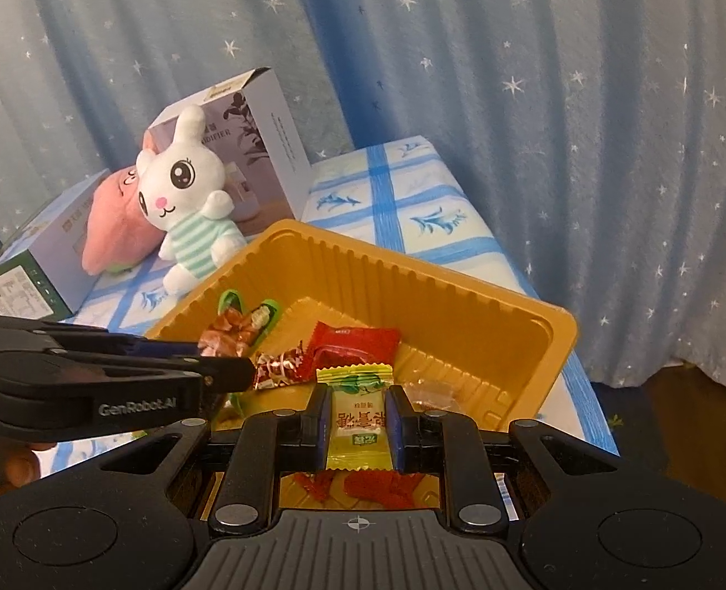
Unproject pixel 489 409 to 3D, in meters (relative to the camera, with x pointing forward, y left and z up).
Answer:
(0.255, -0.082, -0.074)

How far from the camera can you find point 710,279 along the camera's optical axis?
2.273 feet

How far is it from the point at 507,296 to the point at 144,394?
197 millimetres

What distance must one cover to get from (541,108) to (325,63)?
13.17 inches

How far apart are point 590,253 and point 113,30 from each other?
3.125ft

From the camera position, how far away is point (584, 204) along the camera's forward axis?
1.943ft

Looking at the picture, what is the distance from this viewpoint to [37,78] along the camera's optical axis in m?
0.595

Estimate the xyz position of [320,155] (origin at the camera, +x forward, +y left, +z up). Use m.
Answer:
(0.657, 0.069, 0.228)

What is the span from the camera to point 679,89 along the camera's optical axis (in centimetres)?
46.0

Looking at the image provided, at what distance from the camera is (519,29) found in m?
0.469

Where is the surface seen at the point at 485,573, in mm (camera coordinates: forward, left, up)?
(45, -16, -37)

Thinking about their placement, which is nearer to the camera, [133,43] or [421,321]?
[421,321]

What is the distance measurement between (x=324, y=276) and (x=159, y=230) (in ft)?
1.094

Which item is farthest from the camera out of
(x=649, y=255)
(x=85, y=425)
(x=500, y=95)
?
(x=649, y=255)

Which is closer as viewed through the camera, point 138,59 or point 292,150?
point 292,150

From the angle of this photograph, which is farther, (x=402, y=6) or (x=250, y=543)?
(x=402, y=6)

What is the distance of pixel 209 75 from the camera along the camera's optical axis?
56.6cm

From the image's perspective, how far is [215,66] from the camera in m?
0.551

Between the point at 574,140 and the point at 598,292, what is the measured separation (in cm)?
34.8

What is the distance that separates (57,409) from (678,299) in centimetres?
101.9

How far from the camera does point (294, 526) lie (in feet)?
0.180

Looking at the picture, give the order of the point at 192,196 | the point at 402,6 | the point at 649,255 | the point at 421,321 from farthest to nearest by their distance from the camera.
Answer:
the point at 649,255, the point at 402,6, the point at 192,196, the point at 421,321

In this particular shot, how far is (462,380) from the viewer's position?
0.915 feet
